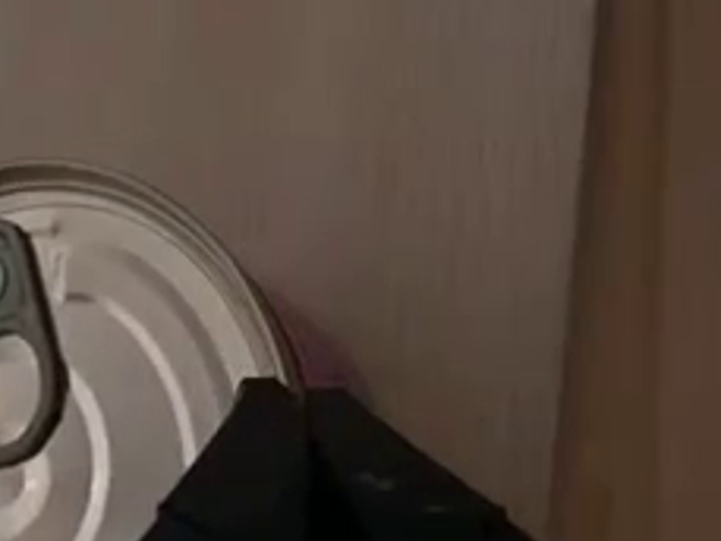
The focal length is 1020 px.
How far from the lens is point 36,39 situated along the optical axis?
0.20 meters

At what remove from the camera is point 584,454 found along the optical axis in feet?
0.92

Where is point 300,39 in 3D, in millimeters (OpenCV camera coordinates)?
(-10, -39, 170)

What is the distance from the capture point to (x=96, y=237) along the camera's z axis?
12.6 centimetres

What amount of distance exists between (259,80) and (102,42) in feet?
0.12

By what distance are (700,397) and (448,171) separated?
0.15 metres

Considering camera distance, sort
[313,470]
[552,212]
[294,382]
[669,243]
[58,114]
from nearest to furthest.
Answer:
[313,470] → [294,382] → [552,212] → [58,114] → [669,243]

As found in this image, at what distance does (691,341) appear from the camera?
27.5cm

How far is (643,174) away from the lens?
0.955ft

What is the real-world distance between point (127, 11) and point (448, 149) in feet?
0.24

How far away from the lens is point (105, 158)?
18.2 cm

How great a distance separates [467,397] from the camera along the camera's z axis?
14.4cm

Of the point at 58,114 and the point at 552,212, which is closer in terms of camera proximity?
the point at 552,212

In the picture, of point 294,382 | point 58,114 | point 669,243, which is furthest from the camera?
point 669,243

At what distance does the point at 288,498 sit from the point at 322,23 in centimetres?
10.8

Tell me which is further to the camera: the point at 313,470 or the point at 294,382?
the point at 294,382

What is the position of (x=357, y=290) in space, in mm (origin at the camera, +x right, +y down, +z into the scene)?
(-1, 3, 155)

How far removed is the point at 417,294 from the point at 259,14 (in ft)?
0.20

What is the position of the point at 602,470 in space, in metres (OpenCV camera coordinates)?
(0.062, 0.052, 0.276)

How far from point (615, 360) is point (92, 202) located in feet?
0.61

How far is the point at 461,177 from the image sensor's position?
153 mm

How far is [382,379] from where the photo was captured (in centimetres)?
15.0

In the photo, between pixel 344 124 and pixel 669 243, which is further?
pixel 669 243
